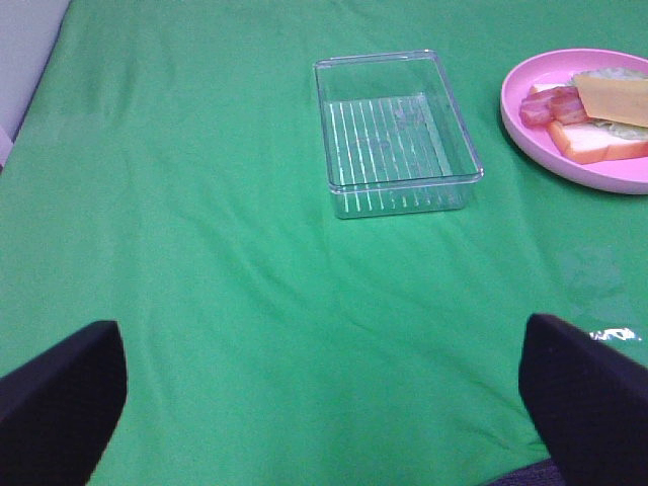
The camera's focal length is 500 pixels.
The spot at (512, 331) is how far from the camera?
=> 15.3 inches.
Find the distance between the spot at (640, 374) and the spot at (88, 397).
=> 4.1 inches.
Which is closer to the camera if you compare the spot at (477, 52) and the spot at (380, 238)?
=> The spot at (380, 238).
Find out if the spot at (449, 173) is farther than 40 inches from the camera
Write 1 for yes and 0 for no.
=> 0
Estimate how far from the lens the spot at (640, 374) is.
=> 3.5 inches.
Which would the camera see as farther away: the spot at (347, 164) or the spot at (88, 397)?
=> The spot at (347, 164).
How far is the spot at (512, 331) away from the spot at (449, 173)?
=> 6.7 inches.
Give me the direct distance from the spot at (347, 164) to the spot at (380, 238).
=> 3.9 inches.
